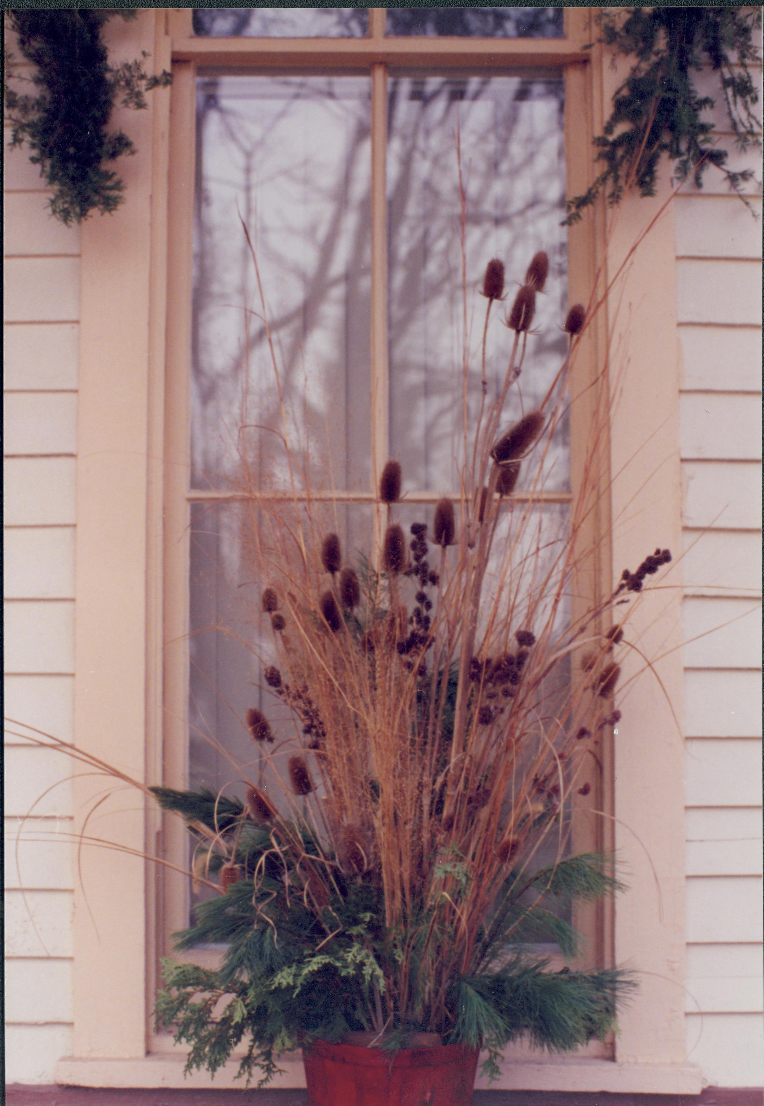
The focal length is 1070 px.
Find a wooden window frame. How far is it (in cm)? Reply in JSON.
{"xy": [166, 535], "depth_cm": 177.0}
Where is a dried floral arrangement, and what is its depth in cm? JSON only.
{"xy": [416, 763], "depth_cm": 143.6}
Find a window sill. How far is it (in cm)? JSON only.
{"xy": [294, 1075], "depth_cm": 164.6}
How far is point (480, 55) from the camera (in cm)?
179.1
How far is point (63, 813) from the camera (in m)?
1.708
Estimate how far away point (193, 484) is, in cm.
179.7
